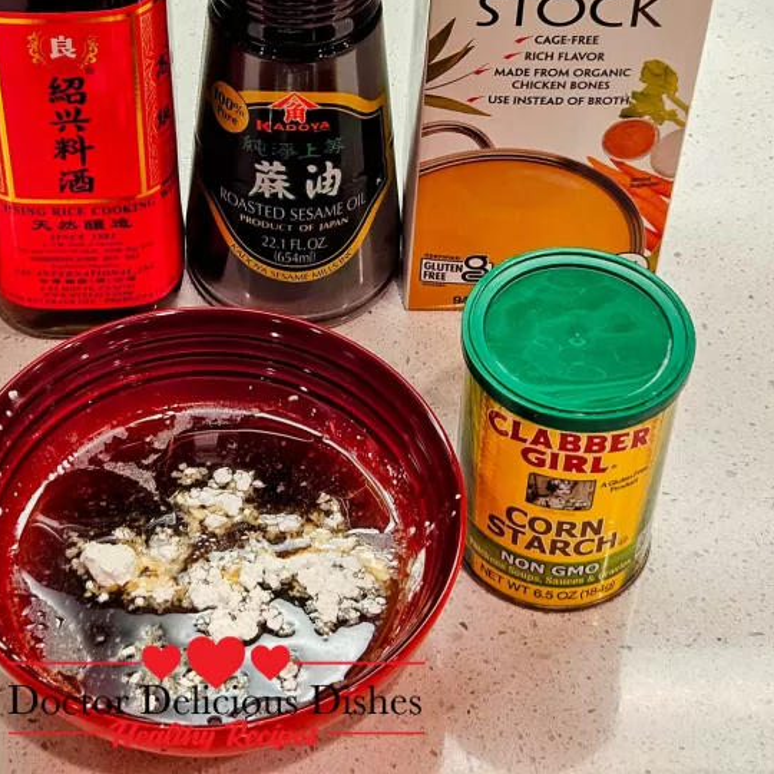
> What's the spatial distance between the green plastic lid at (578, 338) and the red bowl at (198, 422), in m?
0.150
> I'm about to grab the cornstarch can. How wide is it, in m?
0.062
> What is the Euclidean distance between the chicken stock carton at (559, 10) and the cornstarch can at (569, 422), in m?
0.150
